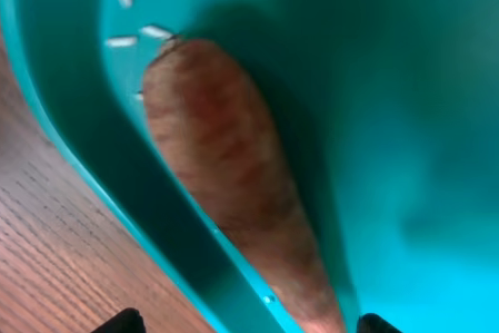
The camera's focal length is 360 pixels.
Q: If the image were rotated 180 degrees, which side would the teal tray near (436,95) be on, right or left? Format: JSON
A: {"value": "left"}
Q: Pushing the teal tray near (436,95) from its left side in the image, would it travel toward the middle or the edge of the photo? Format: JSON
A: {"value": "the edge"}
